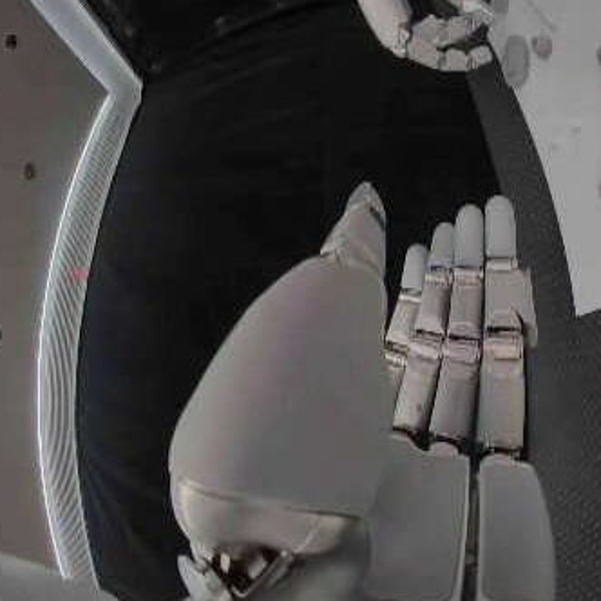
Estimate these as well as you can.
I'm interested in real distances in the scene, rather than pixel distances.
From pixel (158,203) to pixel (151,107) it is 70.6 cm.
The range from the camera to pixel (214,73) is 109.1 cm.
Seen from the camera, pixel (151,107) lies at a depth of 120.1 cm.
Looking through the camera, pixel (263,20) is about 108.8 cm away.
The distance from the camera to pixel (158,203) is 97.2 cm.
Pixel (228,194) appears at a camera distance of 86.1 cm.
